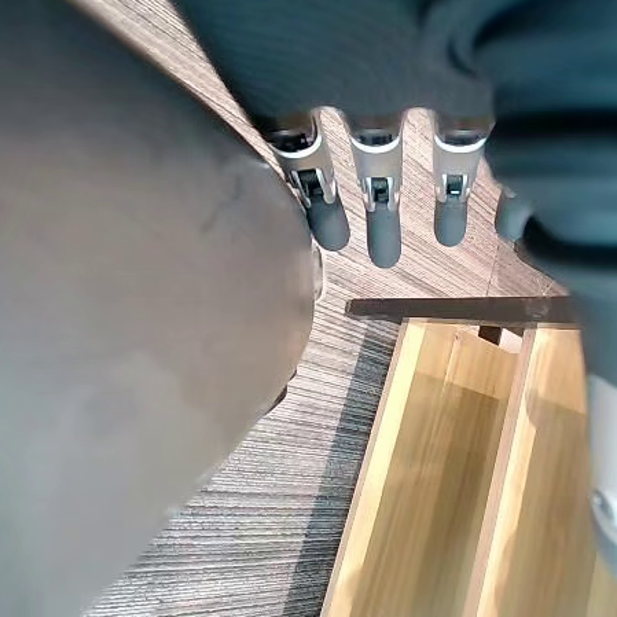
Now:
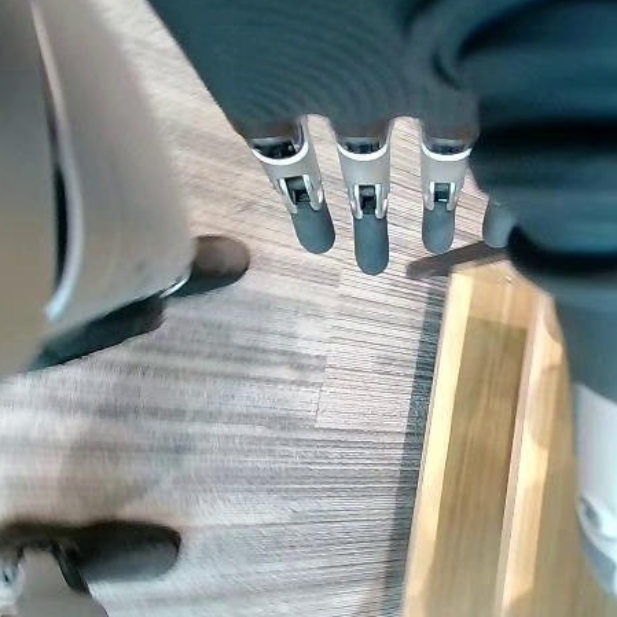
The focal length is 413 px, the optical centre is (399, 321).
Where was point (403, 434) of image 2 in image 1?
[314, 498]
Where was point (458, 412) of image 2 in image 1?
[389, 480]
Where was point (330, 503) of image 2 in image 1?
[211, 589]
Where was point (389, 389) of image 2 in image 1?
[306, 443]
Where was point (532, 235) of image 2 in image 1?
on the gripper
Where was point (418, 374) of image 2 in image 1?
[341, 426]
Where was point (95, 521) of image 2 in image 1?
out of view
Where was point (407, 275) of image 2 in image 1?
[346, 312]
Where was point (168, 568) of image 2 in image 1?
out of view
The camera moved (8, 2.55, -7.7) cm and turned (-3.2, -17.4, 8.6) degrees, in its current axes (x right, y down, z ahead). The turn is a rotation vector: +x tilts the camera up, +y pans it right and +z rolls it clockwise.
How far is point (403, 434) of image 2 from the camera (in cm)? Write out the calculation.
In image 1: (314, 498)
Lens distortion: small
Corrected for the turn = (314, 498) rotated by (3.2, 17.4, -8.6) degrees = (466, 471)
Disparity in x = 466 - 403 = 63 px
Pixels from centre = 466 - 399 = 67 px
Depth = (focal length * move right - pixels from centre * move ahead) / disparity = (413 * 8 - 67 * (-7.7)) / 63 = (3304 - (-515.9)) / 63 = 3819.9 / 63 = 60.6 cm
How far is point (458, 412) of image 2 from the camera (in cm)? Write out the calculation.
In image 1: (389, 480)
Lens distortion: small
Corrected for the turn = (389, 480) rotated by (3.2, 17.4, -8.6) degrees = (539, 451)
Disparity in x = 539 - 458 = 81 px
Pixels from centre = 539 - 399 = 140 px
Depth = (focal length * move right - pixels from centre * move ahead) / disparity = (413 * 8 - 140 * (-7.7)) / 81 = (3304 - (-1078)) / 81 = 4382 / 81 = 54.1 cm
